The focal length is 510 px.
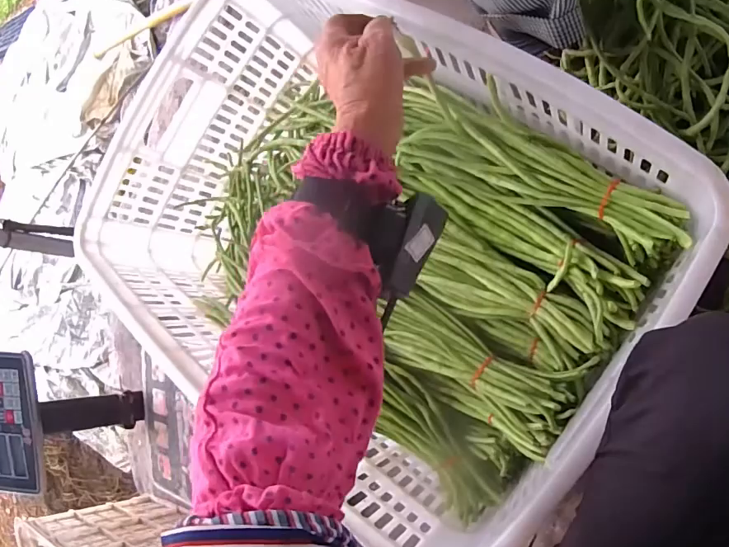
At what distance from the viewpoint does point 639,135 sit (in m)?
0.329

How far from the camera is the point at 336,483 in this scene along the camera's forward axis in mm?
276

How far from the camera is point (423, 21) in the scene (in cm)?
41.0

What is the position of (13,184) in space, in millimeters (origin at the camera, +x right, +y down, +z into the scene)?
(-1537, -386, 1786)

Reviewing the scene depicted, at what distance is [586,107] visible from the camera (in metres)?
0.357

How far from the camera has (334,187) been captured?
12.54 inches

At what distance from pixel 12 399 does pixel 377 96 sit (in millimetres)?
737

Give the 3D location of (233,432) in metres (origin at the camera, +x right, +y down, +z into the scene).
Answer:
(-0.073, 0.084, 0.259)

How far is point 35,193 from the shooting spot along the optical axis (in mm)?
1742

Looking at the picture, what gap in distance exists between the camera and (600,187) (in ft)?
1.317

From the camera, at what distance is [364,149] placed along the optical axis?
313 mm

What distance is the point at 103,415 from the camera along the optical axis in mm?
833

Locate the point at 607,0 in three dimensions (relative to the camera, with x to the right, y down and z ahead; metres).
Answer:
(0.312, -0.375, 0.554)

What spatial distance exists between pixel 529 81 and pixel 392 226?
18.9 cm
